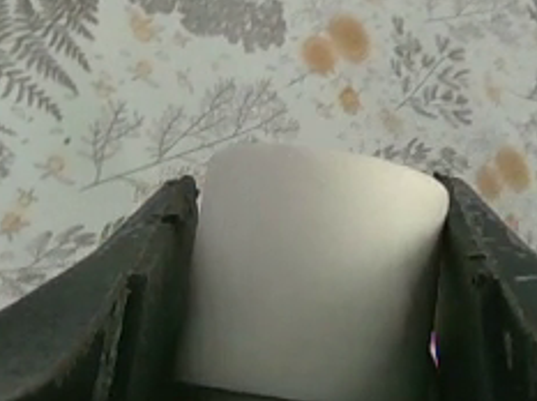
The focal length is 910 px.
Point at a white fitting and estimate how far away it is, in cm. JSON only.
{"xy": [312, 284], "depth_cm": 12.2}
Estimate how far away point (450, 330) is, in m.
0.13
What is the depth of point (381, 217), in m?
0.13
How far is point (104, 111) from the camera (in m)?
0.51
